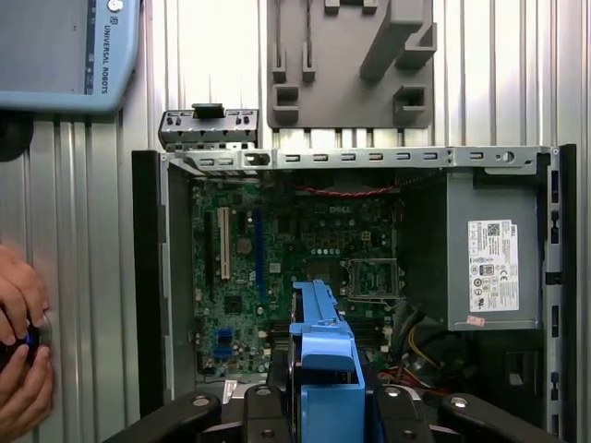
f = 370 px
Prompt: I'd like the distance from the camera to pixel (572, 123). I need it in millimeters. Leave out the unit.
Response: 463

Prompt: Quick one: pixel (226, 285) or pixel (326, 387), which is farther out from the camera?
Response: pixel (226, 285)

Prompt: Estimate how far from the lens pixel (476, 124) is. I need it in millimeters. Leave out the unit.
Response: 464

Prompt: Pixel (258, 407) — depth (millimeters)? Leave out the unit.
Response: 102

